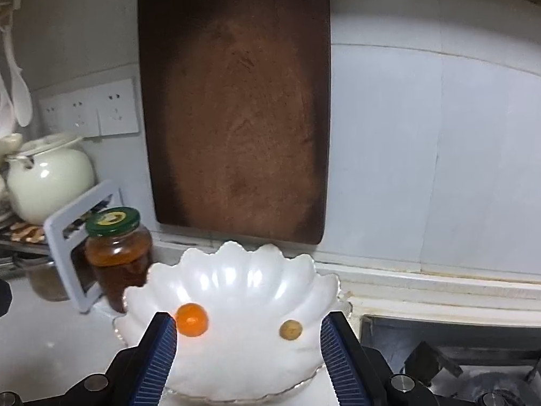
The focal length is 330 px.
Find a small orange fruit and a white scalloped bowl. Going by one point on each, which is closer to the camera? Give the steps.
Small orange fruit: at (191, 319), depth ~ 40.7 cm
White scalloped bowl: at (248, 292), depth ~ 49.0 cm
Depths: 40.7 < 49.0
Closer to the camera: small orange fruit
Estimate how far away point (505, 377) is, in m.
0.251
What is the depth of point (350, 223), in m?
0.457
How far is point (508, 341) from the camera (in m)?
0.336
